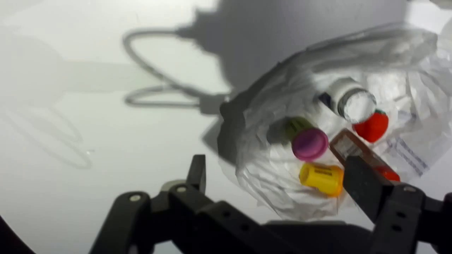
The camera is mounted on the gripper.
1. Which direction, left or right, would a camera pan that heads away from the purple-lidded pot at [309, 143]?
left
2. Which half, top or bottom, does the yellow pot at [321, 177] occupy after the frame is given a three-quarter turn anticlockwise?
bottom
